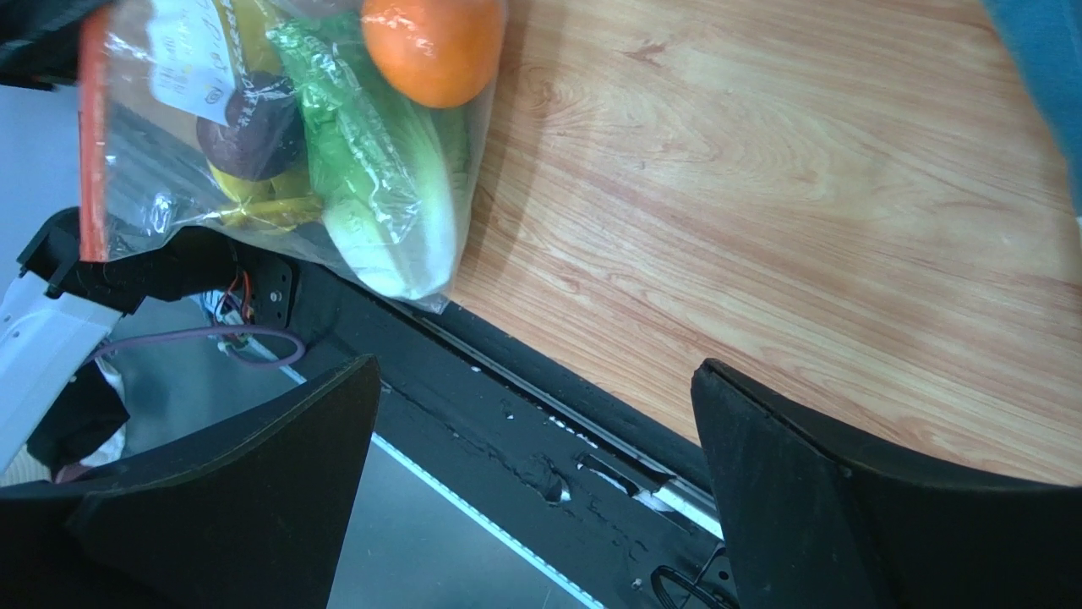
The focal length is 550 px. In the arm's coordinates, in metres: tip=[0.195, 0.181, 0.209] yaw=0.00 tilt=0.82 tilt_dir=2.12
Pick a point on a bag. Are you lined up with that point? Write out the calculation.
Bag: at (325, 73)
Spot straight below the gripper: (703, 270)
Error right in the picture ~ -0.189 m
Error up in the picture ~ 0.112 m
Picture right, in the arm's axes = (cos(yaw), sin(yaw)) = (cos(0.00), sin(0.00)) = (1.000, 0.000)
Picture up, in the arm's axes = (-sin(yaw), cos(yaw)) = (0.000, 1.000)
Move = error right * picture right + error up * picture up = -0.189 * (1.000, 0.000) + 0.112 * (0.000, 1.000) = (-0.189, 0.112) m
New position = tip + move = (0.195, 0.181) + (-0.189, 0.112) = (0.006, 0.293) m
Length of the move = sqrt((-0.189)**2 + 0.112**2) = 0.220 m
Lined up (within 0.02 m)? 0.220 >= 0.02, so no
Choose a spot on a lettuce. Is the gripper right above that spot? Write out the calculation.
Lettuce: at (389, 145)
Spot straight below the gripper: (703, 270)
Error right in the picture ~ -0.164 m
Error up in the picture ~ 0.073 m
Picture right, in the arm's axes = (cos(yaw), sin(yaw)) = (cos(0.00), sin(0.00)) = (1.000, 0.000)
Picture up, in the arm's axes = (-sin(yaw), cos(yaw)) = (0.000, 1.000)
Move = error right * picture right + error up * picture up = -0.164 * (1.000, 0.000) + 0.073 * (0.000, 1.000) = (-0.164, 0.073) m
New position = tip + move = (0.195, 0.181) + (-0.164, 0.073) = (0.031, 0.254) m
Length of the move = sqrt((-0.164)**2 + 0.073**2) = 0.180 m
Lined up (within 0.02 m)? 0.180 >= 0.02, so no
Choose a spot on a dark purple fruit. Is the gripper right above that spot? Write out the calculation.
Dark purple fruit: at (254, 149)
Spot straight below the gripper: (703, 270)
Error right in the picture ~ -0.243 m
Error up in the picture ~ 0.073 m
Picture right, in the arm's axes = (cos(yaw), sin(yaw)) = (cos(0.00), sin(0.00)) = (1.000, 0.000)
Picture up, in the arm's axes = (-sin(yaw), cos(yaw)) = (0.000, 1.000)
Move = error right * picture right + error up * picture up = -0.243 * (1.000, 0.000) + 0.073 * (0.000, 1.000) = (-0.243, 0.073) m
New position = tip + move = (0.195, 0.181) + (-0.243, 0.073) = (-0.048, 0.254) m
Length of the move = sqrt((-0.243)**2 + 0.073**2) = 0.254 m
Lined up (within 0.02 m)? 0.254 >= 0.02, so no
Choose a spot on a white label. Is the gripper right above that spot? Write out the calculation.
White label: at (193, 79)
Spot straight below the gripper: (703, 270)
Error right in the picture ~ -0.263 m
Error up in the picture ~ 0.112 m
Picture right, in the arm's axes = (cos(yaw), sin(yaw)) = (cos(0.00), sin(0.00)) = (1.000, 0.000)
Picture up, in the arm's axes = (-sin(yaw), cos(yaw)) = (0.000, 1.000)
Move = error right * picture right + error up * picture up = -0.263 * (1.000, 0.000) + 0.112 * (0.000, 1.000) = (-0.263, 0.112) m
New position = tip + move = (0.195, 0.181) + (-0.263, 0.112) = (-0.068, 0.293) m
Length of the move = sqrt((-0.263)**2 + 0.112**2) = 0.286 m
Lined up (within 0.02 m)? 0.286 >= 0.02, so no
